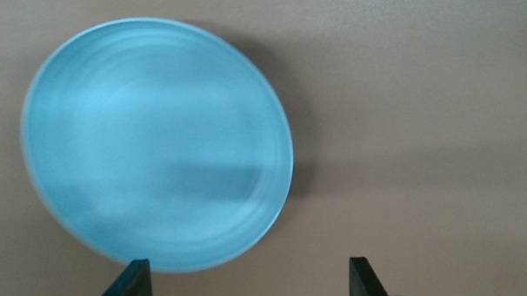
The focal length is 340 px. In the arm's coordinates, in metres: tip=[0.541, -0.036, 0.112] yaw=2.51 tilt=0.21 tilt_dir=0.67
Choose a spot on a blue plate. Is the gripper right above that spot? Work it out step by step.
Blue plate: at (157, 143)
Where the gripper would land: (266, 169)
Offset right in the image ≈ -0.088 m
Offset up in the image ≈ 0.020 m
Image right, in the arm's axes = (cos(yaw), sin(yaw)) = (cos(2.51), sin(2.51)) = (-0.807, 0.590)
Image up, in the arm's axes = (-sin(yaw), cos(yaw)) = (-0.590, -0.807)
Move = offset right * image right + offset up * image up = -0.088 * (-0.807, 0.590) + 0.020 * (-0.590, -0.807) = (0.059, -0.068) m
Goal = tip + move = (0.541, -0.036) + (0.059, -0.068) = (0.600, -0.104) m
Length of the move = sqrt(0.059^2 + (-0.068)^2) = 0.090 m
Lined up (within 0.02 m)? 0.090 >= 0.02, so no
